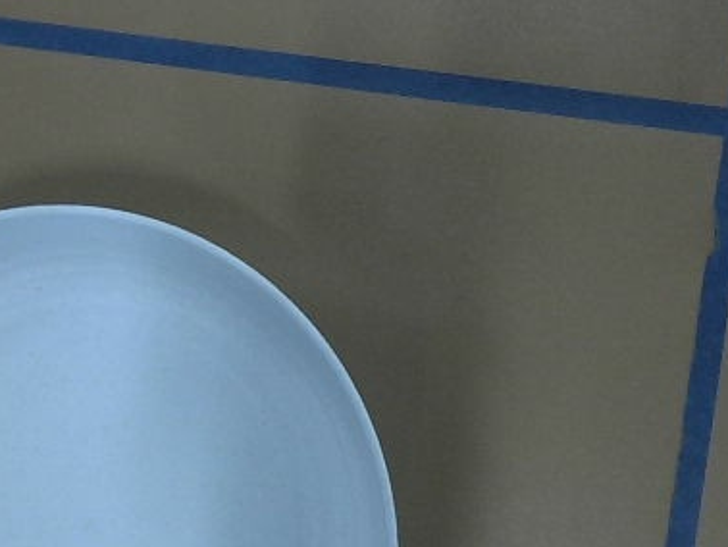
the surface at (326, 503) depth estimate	0.316 m.
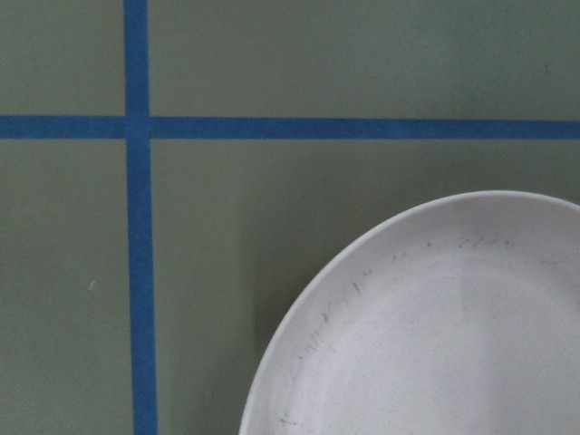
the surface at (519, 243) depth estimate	0.194 m.
